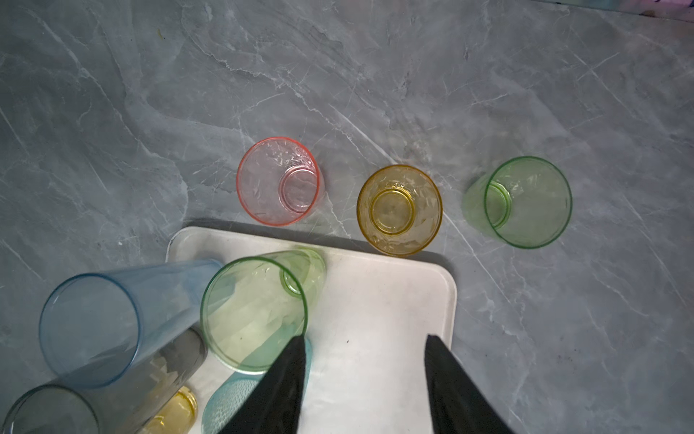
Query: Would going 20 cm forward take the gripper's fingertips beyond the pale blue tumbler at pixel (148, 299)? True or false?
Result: true
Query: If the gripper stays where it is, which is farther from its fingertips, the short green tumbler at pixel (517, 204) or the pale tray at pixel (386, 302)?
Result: the short green tumbler
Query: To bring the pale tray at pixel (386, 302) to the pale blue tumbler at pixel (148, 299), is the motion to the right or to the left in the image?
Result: left
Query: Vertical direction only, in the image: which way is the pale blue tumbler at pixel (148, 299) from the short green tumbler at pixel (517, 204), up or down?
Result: down
